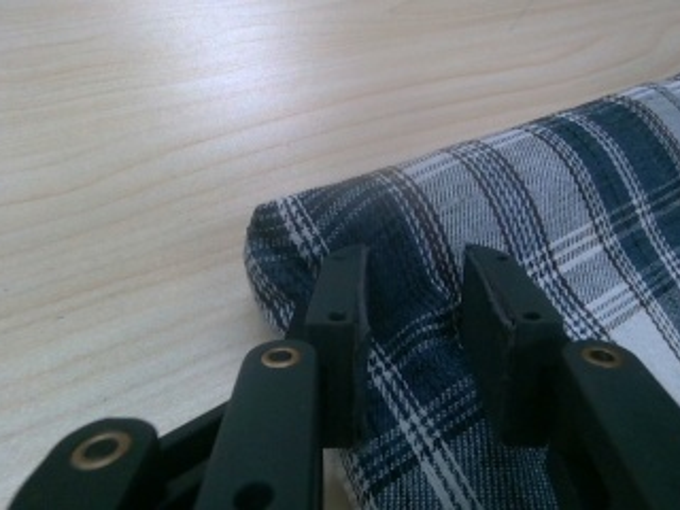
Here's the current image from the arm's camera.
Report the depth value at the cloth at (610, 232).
14.9 centimetres
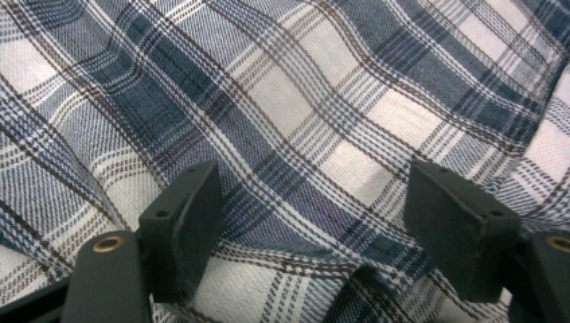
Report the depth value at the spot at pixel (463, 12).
17.7 centimetres
